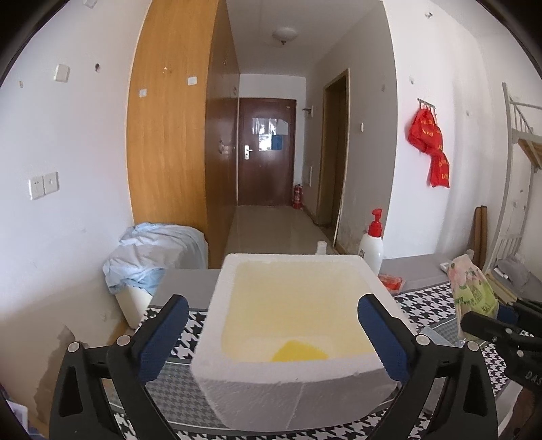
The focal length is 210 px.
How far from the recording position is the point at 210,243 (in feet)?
4.87

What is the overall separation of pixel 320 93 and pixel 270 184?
1.90 m

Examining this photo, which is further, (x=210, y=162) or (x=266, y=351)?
(x=210, y=162)

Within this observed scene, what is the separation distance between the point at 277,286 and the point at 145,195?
1.38m

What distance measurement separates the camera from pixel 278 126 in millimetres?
3394

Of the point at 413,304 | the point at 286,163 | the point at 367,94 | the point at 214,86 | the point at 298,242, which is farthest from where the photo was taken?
the point at 286,163

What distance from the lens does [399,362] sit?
0.06 meters

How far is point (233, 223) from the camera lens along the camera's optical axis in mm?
2967

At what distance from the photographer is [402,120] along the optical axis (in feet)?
3.54

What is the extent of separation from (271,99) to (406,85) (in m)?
2.78

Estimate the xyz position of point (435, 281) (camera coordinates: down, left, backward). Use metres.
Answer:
(0.131, -0.473, -0.458)

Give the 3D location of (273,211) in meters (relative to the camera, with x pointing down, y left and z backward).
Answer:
(-0.416, -0.018, -3.601)

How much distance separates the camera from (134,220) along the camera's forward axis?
130.6 cm

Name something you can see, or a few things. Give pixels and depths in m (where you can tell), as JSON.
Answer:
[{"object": "bag", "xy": [471, 288]}, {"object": "white foam box", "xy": [291, 393], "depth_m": 0.112}]

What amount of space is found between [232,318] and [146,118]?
1451mm

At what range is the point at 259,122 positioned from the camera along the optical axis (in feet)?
10.95

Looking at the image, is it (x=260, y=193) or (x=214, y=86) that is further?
(x=260, y=193)

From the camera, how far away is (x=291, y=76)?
9.912 ft
